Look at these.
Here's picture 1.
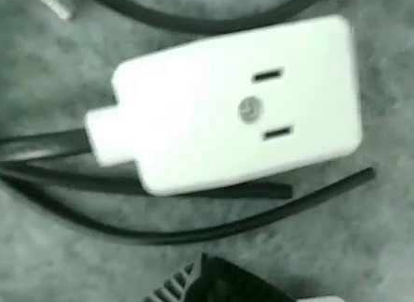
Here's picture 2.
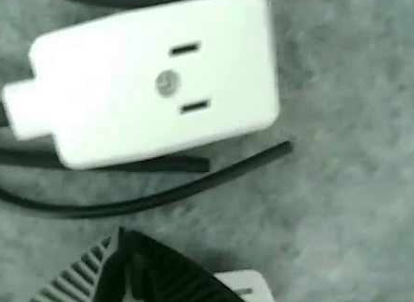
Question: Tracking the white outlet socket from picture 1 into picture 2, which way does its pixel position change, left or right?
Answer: Left.

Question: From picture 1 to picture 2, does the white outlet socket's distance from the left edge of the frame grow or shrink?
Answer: Shrink.

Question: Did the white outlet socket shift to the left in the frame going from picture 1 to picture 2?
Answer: Yes.

